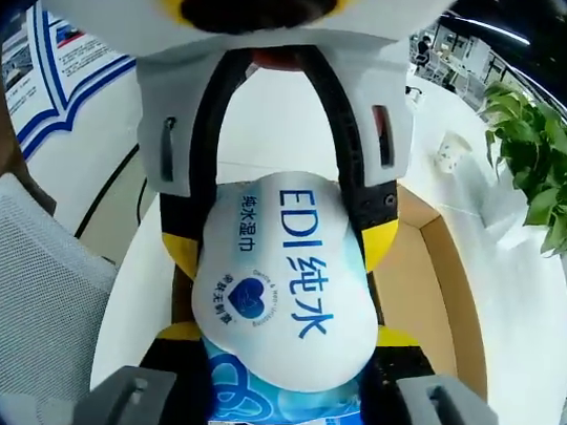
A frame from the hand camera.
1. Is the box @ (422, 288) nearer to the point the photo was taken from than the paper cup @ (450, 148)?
Yes.
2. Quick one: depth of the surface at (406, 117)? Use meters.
0.070 meters.
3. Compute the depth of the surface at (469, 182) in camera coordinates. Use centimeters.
39.6 centimeters.
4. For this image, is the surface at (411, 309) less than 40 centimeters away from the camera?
Yes.
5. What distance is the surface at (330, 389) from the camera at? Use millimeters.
60 millimeters.
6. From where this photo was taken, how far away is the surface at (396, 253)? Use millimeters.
201 millimeters.
